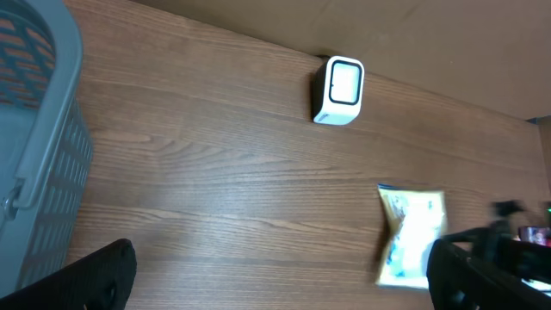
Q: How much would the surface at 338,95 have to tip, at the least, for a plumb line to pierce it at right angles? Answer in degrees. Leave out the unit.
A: 19
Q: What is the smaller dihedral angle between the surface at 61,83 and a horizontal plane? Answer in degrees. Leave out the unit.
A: 7
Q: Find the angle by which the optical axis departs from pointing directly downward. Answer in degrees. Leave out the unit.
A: 24
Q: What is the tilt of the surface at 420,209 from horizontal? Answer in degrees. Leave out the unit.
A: 0
